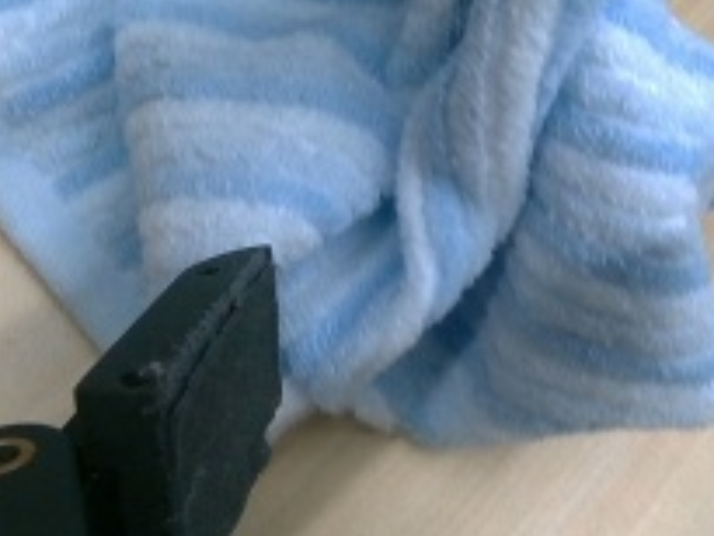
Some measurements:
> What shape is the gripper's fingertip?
Blocky, with flat sides
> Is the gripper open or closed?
Can't tell; only one finger is visible
> Report the depth value at the towel at [412, 130]. Roughly is fine. Reply in plain English.
Relative to the camera, the towel at [412, 130] sits at a depth of 12 centimetres.
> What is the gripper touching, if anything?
Possibly the striped cloth, but contact isn't clear
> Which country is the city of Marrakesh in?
Morocco
